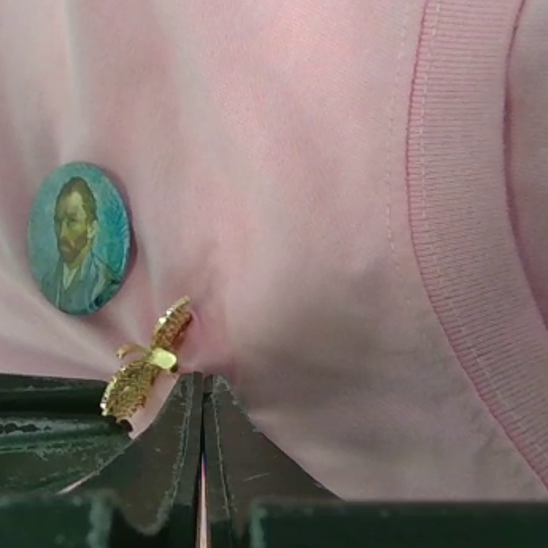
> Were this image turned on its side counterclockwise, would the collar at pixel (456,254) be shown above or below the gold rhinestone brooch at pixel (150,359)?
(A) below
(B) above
B
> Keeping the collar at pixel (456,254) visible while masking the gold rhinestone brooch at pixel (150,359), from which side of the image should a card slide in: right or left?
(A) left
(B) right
A
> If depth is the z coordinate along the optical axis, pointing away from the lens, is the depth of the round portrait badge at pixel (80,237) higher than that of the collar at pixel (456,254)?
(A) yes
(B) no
A
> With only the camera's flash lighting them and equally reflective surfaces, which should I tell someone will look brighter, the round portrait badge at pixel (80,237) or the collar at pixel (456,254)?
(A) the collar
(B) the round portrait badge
A
